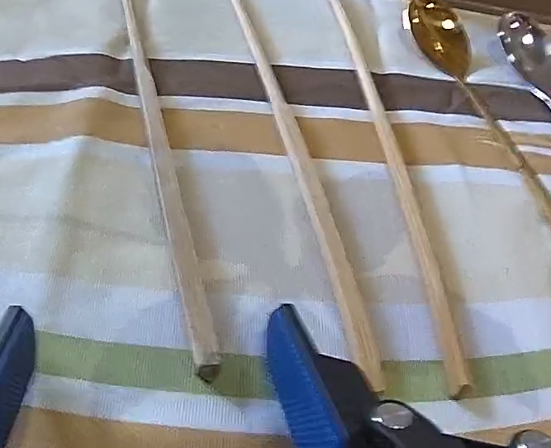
* **the spot at column 25, row 275 depth estimate:** 5.3 inches
* **point-to-point distance the spot at column 25, row 275–the spot at column 117, row 236:** 1.2 inches
* **range to the spot at column 435, row 293:** 5.8 inches
* **far object the spot at column 144, row 336 vs the spot at column 117, row 236:** The spot at column 117, row 236
* **the spot at column 513, row 86 or the spot at column 175, row 305 farther away:** The spot at column 513, row 86
* **depth to the spot at column 162, row 346:** 5.0 inches
* **measured distance the spot at column 175, row 305 to the spot at column 144, row 336:** 0.5 inches
